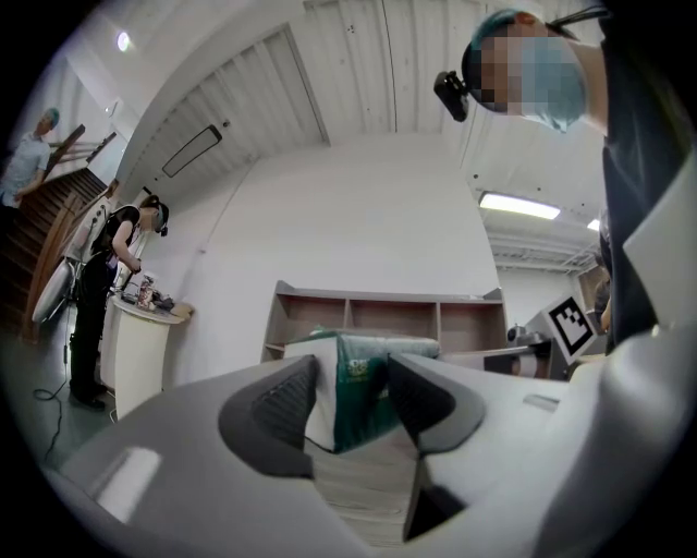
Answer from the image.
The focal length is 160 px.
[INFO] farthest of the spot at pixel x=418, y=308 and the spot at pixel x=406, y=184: the spot at pixel x=406, y=184
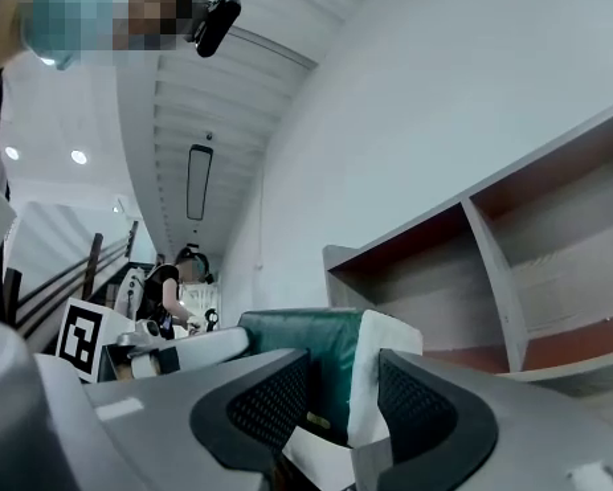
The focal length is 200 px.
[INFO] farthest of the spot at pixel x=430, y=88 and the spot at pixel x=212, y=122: the spot at pixel x=212, y=122
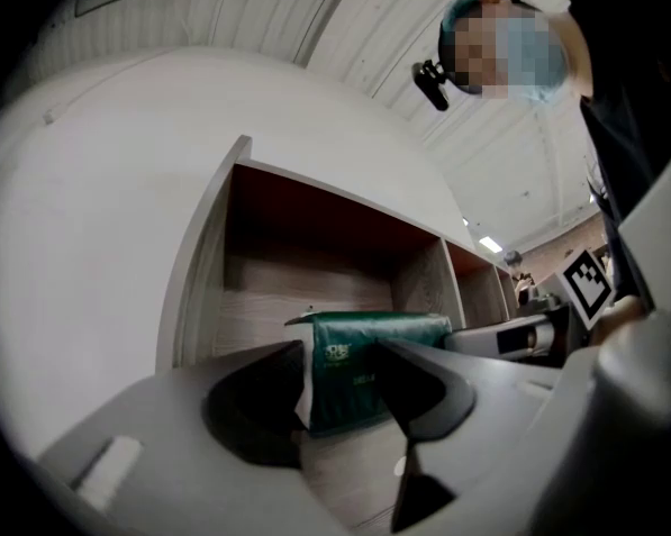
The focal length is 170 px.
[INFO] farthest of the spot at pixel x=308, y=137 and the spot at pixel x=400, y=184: the spot at pixel x=400, y=184
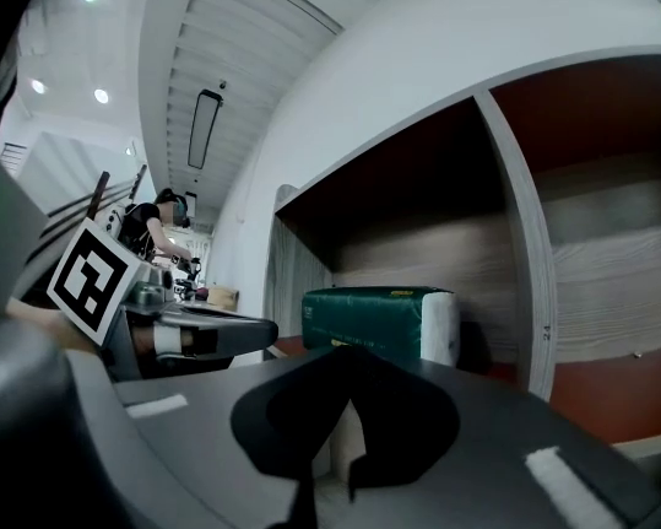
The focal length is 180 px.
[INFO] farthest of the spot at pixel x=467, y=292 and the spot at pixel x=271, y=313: the spot at pixel x=271, y=313
